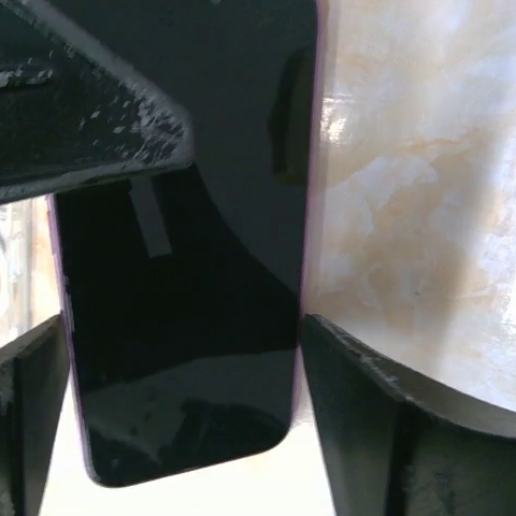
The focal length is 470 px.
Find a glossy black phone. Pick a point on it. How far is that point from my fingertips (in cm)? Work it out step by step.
Where the fingertips would meet: pixel (188, 325), depth ≈ 14.9 cm
Glossy black phone: pixel (180, 241), depth ≈ 12.9 cm
Forward = object depth - fingertip depth = 12.9 - 14.9 = -2.0 cm
Right of the fingertips ≈ -0.2 cm
Down from the fingertips ≈ -2.6 cm
Distance = √(forward² + right² + down²) = √((-2.0)² + (-0.2)² + (-2.6)²) = 3.3 cm
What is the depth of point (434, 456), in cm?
6.8
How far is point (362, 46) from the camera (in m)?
0.121
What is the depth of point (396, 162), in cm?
12.7
